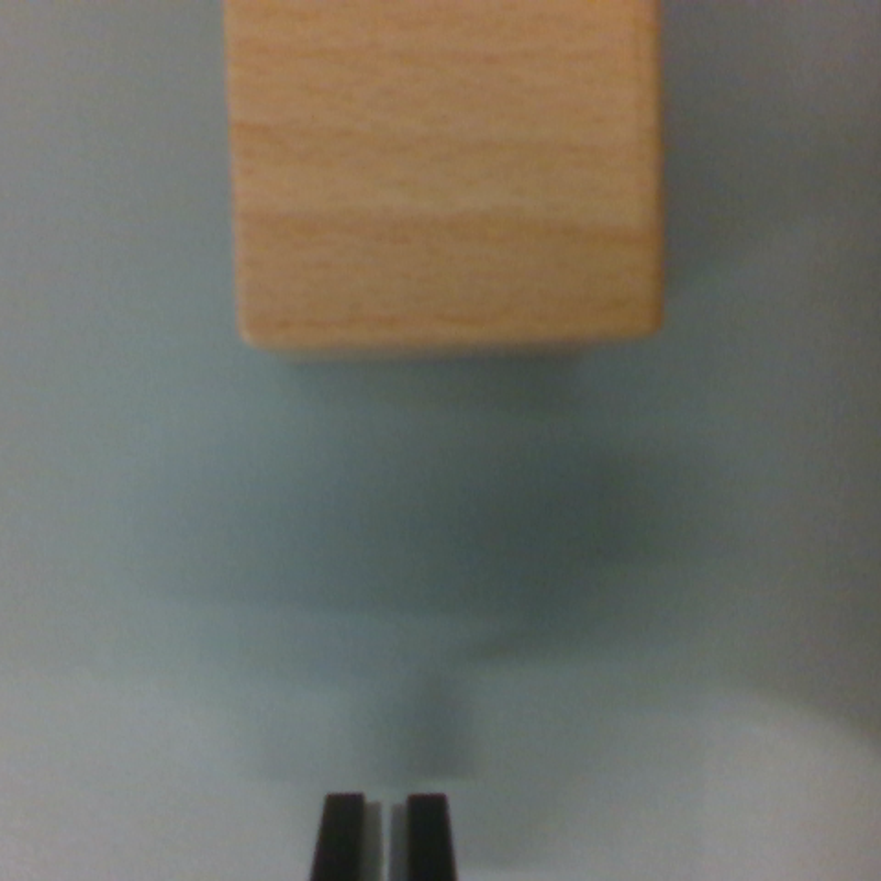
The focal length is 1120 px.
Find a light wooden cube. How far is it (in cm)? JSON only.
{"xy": [445, 160], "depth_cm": 11.3}
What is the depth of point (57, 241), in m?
0.155
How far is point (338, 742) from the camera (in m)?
0.162
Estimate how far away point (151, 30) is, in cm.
15.3
